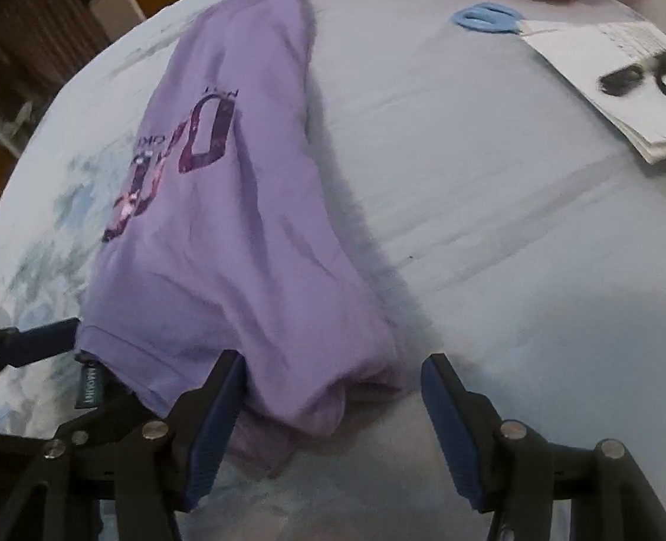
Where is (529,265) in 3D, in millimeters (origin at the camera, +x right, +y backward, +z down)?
(83, -138, -2)

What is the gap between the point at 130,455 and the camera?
0.06 metres

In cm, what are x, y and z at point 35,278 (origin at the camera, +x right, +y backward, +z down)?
(-23.8, -21.9, 0.8)

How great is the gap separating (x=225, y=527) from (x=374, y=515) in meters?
0.06

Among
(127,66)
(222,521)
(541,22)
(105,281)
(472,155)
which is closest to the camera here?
(222,521)

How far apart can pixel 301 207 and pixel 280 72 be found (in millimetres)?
140

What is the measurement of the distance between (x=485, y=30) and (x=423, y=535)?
1.106 ft

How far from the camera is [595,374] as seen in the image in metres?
0.11

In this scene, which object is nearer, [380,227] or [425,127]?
[380,227]

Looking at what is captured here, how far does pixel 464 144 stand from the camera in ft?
0.59

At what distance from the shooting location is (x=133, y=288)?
144 mm

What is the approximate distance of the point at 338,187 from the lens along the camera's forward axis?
0.18m

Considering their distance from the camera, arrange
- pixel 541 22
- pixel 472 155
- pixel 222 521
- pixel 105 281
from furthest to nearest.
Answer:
pixel 541 22
pixel 472 155
pixel 105 281
pixel 222 521

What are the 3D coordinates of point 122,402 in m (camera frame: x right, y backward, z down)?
(-0.080, -0.116, 0.051)

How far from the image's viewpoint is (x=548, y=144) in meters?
0.17

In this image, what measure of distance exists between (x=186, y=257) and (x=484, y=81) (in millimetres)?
210

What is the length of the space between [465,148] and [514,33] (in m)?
0.16

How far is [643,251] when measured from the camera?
12.4cm

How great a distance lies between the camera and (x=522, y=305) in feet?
0.43

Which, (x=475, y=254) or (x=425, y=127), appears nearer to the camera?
(x=475, y=254)

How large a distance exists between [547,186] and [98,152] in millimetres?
366

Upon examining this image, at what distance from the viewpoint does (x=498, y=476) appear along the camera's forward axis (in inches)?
2.55

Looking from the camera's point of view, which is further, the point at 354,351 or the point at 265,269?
the point at 265,269
